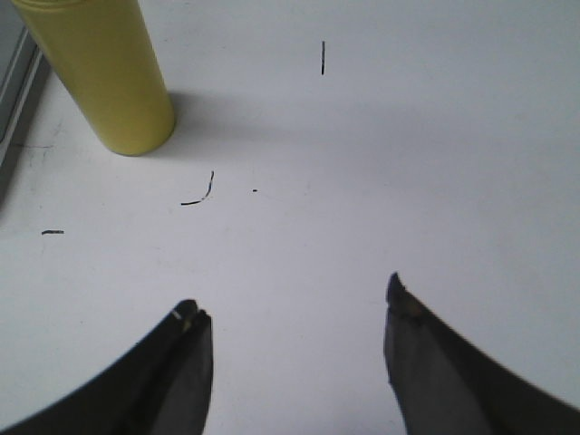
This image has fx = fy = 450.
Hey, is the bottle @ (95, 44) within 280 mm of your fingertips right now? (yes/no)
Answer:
Yes.
